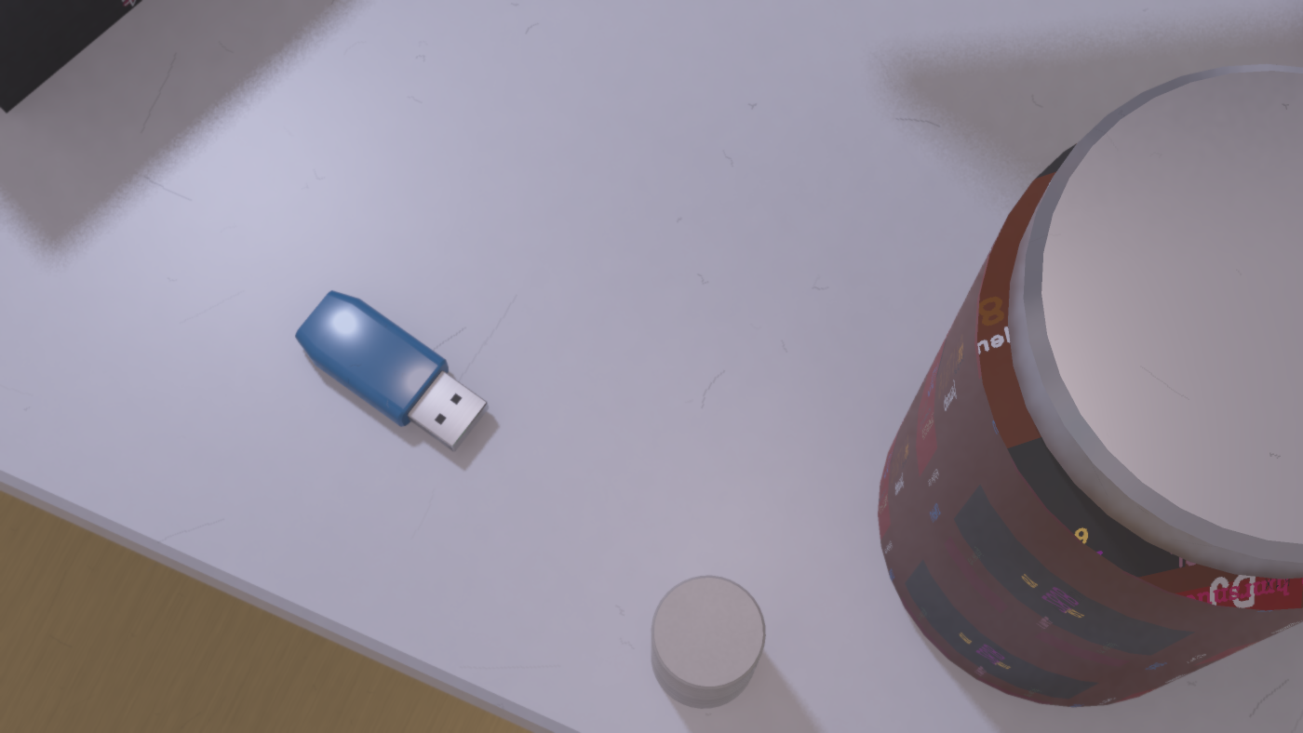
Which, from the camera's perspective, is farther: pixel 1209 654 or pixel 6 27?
pixel 6 27

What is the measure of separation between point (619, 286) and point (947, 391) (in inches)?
4.79

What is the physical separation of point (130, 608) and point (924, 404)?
1014 mm

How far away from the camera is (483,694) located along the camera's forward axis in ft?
1.212

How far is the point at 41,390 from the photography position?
38.7 centimetres

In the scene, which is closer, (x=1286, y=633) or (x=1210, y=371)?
(x=1210, y=371)

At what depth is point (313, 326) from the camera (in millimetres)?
382

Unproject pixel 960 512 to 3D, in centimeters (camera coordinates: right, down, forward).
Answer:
(5.0, 2.3, 29.5)

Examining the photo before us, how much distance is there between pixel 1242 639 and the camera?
278 mm

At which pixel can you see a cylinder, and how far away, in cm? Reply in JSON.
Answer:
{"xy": [706, 641], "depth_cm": 34.0}

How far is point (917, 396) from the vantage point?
13.19 inches

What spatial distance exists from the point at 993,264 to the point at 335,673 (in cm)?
101.7

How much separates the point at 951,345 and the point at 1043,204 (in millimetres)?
45

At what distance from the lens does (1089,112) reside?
1.331 feet

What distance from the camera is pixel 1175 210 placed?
24.5 cm

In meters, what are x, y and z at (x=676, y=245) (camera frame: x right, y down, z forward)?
(0.005, -0.026, 0.396)

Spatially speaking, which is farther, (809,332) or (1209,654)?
(809,332)

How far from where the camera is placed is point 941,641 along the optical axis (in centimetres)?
35.8
